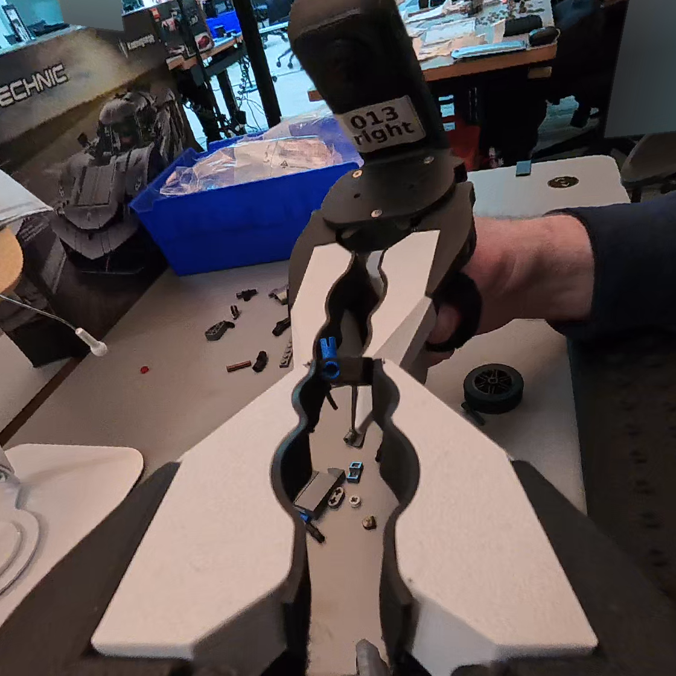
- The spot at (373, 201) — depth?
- Estimated at 0.264 m.
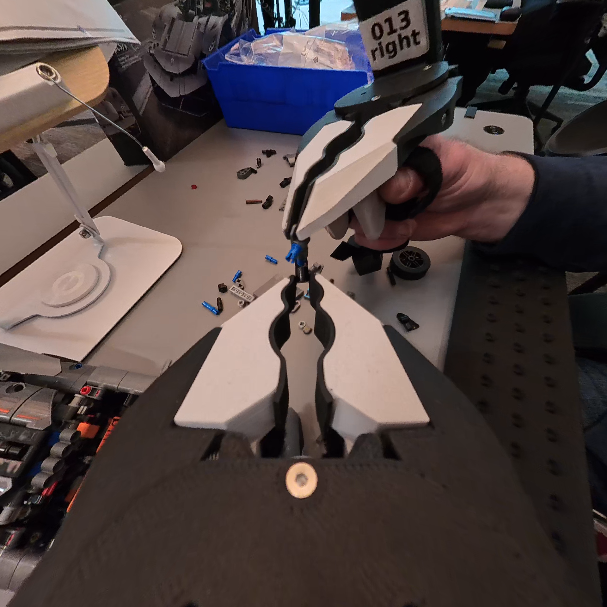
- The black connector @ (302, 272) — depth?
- Estimated at 0.135 m.
